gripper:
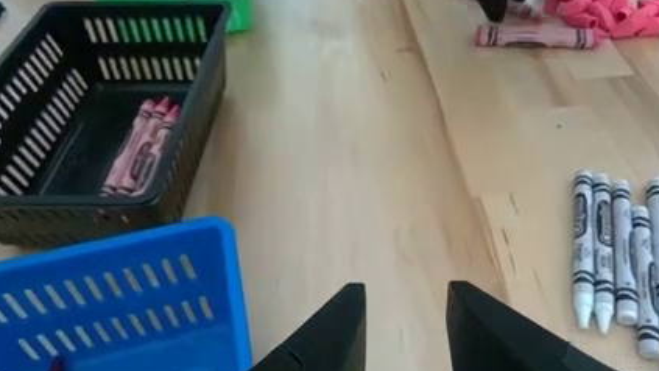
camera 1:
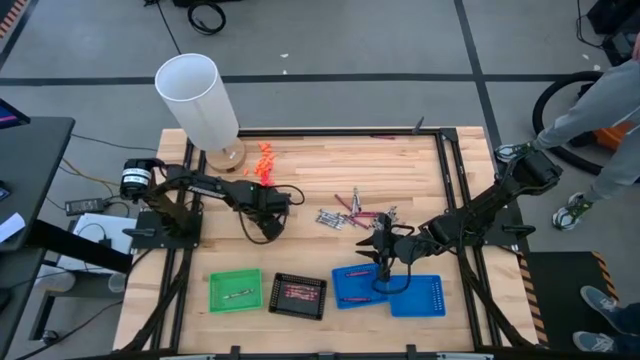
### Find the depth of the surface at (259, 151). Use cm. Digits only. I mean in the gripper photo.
29.5

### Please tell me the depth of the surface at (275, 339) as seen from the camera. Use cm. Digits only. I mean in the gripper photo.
21.5

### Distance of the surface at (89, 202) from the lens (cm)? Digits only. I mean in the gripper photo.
20.8

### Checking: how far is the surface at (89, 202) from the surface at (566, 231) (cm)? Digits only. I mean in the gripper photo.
21.6

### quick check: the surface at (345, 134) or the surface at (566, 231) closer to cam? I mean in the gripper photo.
surface at (566, 231)

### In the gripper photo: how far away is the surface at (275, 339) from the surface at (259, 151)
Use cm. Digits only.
11.7

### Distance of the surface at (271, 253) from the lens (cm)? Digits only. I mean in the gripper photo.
24.5

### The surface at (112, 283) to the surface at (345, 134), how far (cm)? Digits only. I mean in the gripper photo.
15.4

